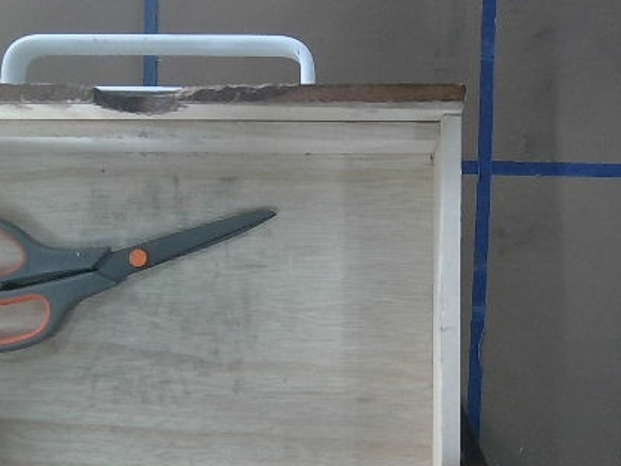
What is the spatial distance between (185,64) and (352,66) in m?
0.12

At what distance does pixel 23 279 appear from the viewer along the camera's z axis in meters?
0.40

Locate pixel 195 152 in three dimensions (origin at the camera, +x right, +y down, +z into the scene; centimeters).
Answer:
(-6.5, -4.6, 40.0)

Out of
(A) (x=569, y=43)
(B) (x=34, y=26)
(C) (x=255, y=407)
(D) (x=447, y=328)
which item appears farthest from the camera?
(B) (x=34, y=26)

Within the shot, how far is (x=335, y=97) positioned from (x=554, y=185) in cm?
22.4

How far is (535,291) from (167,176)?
266 mm

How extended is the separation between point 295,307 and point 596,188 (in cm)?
24.0

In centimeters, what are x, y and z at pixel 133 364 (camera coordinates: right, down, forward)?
(-9.9, 7.3, 39.4)

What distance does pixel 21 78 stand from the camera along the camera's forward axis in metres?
0.38

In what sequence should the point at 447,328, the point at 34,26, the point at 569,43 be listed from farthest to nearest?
the point at 34,26
the point at 569,43
the point at 447,328

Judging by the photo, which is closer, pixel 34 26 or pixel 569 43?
pixel 569 43

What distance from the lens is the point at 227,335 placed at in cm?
39.0

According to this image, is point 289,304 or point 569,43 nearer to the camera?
point 289,304

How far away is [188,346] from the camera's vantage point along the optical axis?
392 millimetres

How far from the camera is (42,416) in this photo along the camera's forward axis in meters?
0.40

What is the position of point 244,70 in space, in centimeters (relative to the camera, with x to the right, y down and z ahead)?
(-4.6, -11.5, 50.0)

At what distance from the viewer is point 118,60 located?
509 millimetres

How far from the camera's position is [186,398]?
0.39 m

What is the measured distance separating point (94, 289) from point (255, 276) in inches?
3.48

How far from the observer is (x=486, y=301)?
489 mm

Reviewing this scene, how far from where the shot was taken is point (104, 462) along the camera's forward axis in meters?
0.39

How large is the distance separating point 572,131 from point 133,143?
0.973ft

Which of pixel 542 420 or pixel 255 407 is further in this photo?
pixel 542 420
